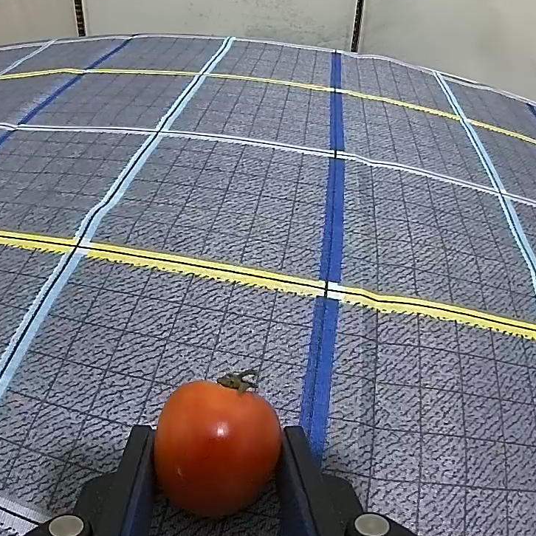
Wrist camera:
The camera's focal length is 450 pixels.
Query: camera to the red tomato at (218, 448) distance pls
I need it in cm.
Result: 10.0 cm
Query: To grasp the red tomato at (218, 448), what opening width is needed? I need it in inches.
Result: 1.2 in
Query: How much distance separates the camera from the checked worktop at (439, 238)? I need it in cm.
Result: 19.0 cm
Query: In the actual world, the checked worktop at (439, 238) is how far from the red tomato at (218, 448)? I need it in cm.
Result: 15.3 cm
